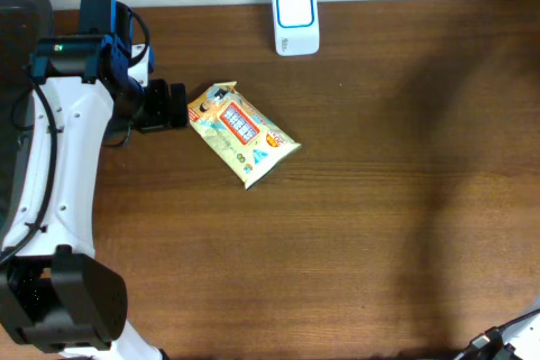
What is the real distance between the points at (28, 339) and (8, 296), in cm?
6.5
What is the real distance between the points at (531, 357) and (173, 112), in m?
0.579
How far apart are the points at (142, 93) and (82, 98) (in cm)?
16.8
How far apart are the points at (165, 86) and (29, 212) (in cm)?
29.7
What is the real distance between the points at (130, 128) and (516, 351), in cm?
59.2
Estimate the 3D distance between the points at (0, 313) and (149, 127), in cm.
31.0
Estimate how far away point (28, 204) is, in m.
0.451
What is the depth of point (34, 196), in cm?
45.3
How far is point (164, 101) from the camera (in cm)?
69.6
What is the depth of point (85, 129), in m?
0.490
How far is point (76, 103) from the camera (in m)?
0.492
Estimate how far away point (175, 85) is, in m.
0.729
